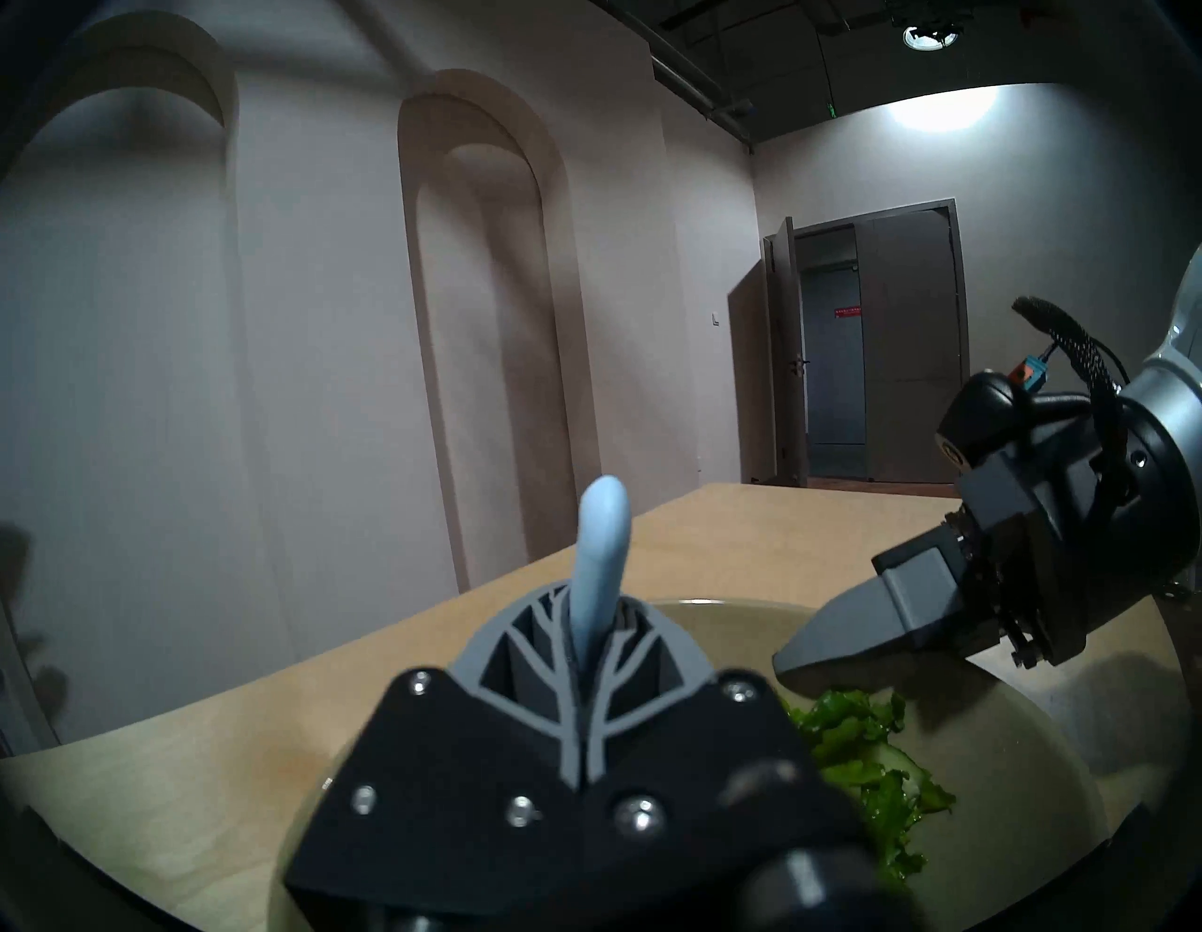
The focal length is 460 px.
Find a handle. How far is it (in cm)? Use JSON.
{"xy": [601, 540], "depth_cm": 9.6}
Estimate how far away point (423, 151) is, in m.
1.584
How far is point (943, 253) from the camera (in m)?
3.001
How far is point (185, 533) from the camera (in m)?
1.065
